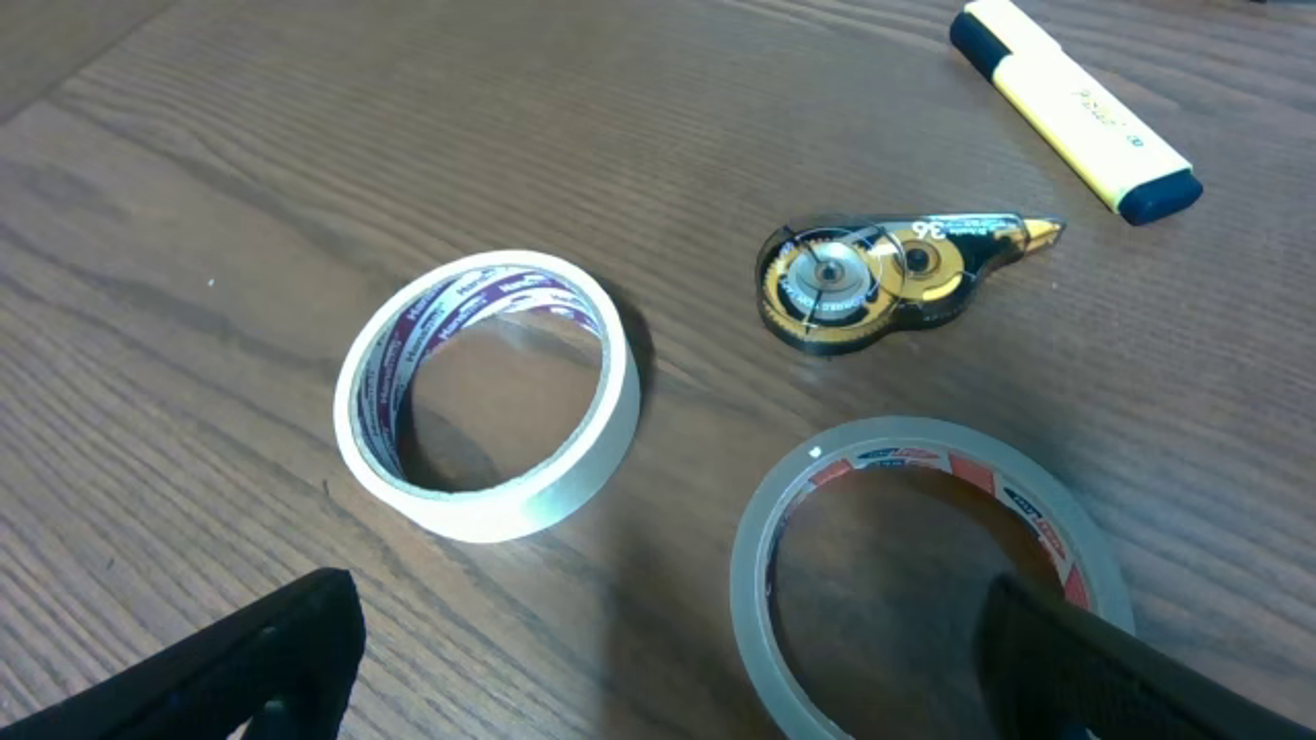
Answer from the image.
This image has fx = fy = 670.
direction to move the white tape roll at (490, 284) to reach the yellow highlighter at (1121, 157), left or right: right
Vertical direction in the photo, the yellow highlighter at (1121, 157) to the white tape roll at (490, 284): down.
